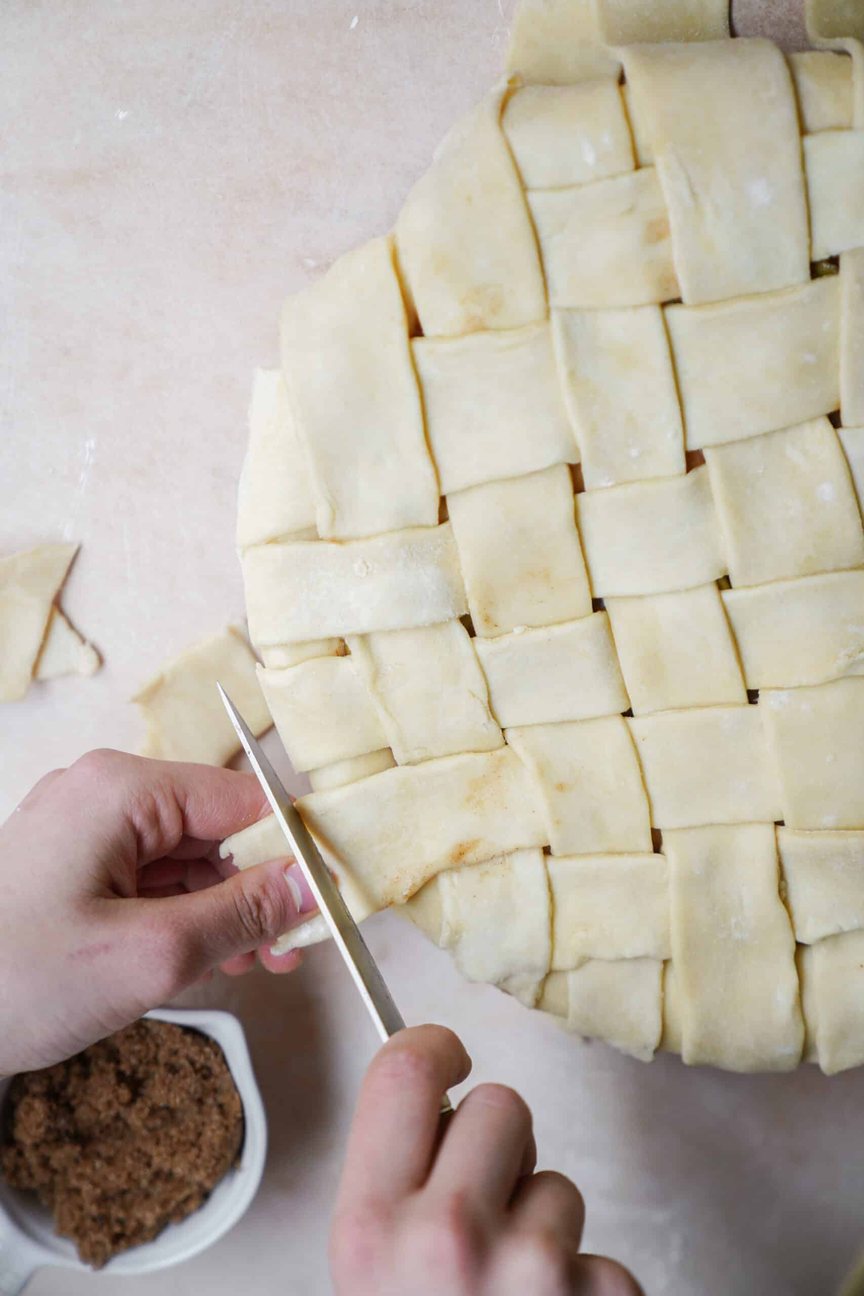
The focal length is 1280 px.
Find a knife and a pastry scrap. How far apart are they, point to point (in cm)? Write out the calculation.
Knife: at (325, 889), depth ≈ 33.3 cm
Pastry scrap: at (200, 701), depth ≈ 40.4 cm
Difference in the image plane ≈ 6.5 cm
Depth difference = 40.4 - 33.3 = 7.1 cm
Distance = sqrt(difference in the image plane^2 + depth difference^2) = sqrt(6.5^2 + 7.1^2) = 9.6 cm
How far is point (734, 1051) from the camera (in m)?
0.35
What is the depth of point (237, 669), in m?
0.40
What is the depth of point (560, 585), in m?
0.33
